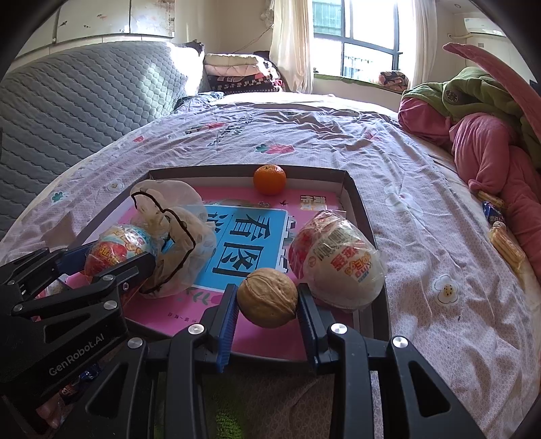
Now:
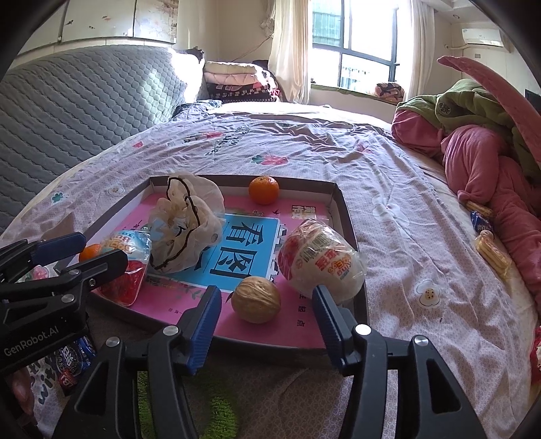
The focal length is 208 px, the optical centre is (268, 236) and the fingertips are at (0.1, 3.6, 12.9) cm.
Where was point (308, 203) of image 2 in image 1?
[318, 192]
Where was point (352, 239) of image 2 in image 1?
[368, 233]
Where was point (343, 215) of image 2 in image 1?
[356, 205]
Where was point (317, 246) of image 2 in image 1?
[333, 242]
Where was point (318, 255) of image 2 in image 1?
[334, 253]
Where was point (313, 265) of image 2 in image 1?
[328, 264]
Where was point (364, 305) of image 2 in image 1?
[385, 308]
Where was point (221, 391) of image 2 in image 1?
[228, 404]
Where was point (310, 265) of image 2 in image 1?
[325, 264]
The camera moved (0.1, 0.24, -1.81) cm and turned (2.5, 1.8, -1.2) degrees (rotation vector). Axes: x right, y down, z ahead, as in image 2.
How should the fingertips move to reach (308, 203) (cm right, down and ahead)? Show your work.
Match in image 1: (318, 192)
Lens distortion: small
Corrected for the turn = (318, 192) rotated by (-2.5, -1.8, 1.2) degrees = (312, 203)
Parallax in x = 312 - 308 = 4 px, too small to triangulate
Depth by eye ≈ 27.5 cm
Right of the camera ≈ 5.5 cm
Down from the camera ≈ -4.5 cm
Offset = (right, down, depth) - fingertips = (5.5, -4.5, 27.5) - (0.1, 3.6, 12.9) = (5.4, -8.1, 14.6) cm
Between the fingers? no
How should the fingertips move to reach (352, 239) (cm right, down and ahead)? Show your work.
Match in image 1: (368, 233)
Lens distortion: small
Corrected for the turn = (368, 233) rotated by (-2.5, -1.8, 1.2) degrees = (360, 244)
Parallax in x = 360 - 352 = 8 px, too small to triangulate
Depth by eye ≈ 17.6 cm
Right of the camera ≈ 7.5 cm
Down from the camera ≈ 0.3 cm
Offset = (right, down, depth) - fingertips = (7.5, 0.3, 17.6) - (0.1, 3.6, 12.9) = (7.4, -3.3, 4.7) cm
Between the fingers? no
